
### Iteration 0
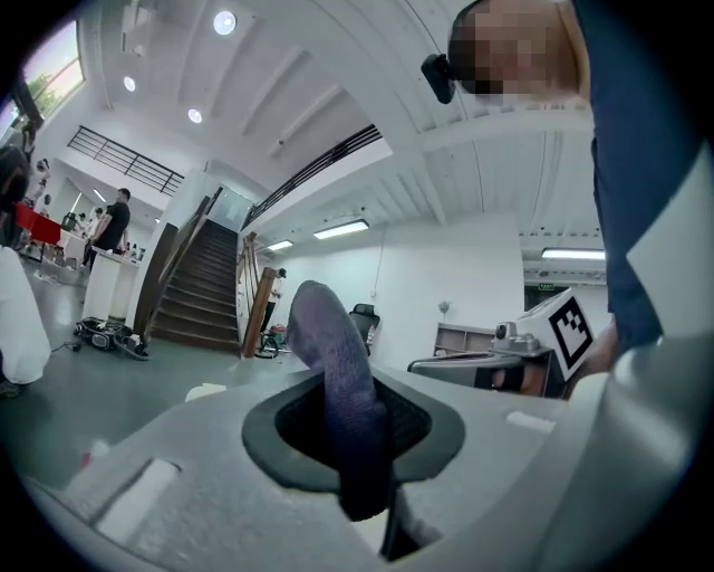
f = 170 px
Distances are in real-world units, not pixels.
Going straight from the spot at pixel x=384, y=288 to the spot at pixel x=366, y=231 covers 1.24 metres.

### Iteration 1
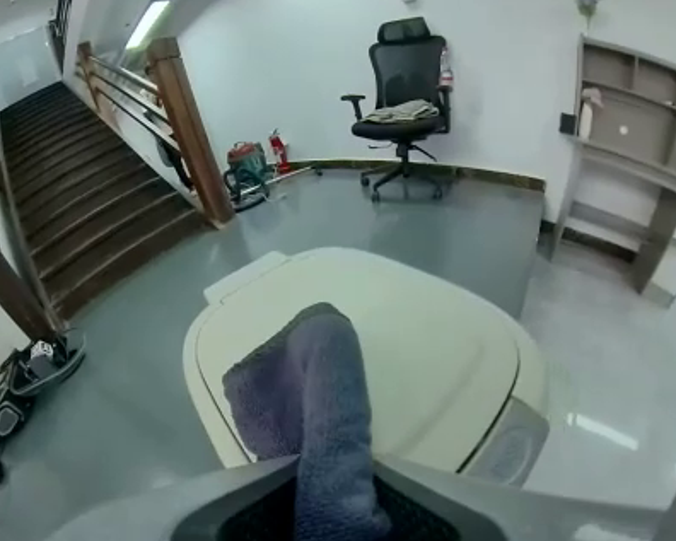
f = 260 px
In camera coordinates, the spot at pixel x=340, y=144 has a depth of 2.35 metres.
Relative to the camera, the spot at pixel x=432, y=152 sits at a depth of 1.88 metres.
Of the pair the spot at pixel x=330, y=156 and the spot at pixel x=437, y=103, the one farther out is the spot at pixel x=330, y=156.
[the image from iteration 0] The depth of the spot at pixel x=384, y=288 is 2.48 metres.
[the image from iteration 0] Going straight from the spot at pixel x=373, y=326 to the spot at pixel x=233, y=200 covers 7.53 metres.
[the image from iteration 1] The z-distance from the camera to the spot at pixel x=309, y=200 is 1.84 metres.
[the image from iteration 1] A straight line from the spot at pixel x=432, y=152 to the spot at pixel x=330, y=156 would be 1.00 metres long.
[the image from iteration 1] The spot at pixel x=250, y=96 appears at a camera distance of 2.62 metres.
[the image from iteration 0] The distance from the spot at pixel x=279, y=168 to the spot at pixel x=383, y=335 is 7.06 metres.
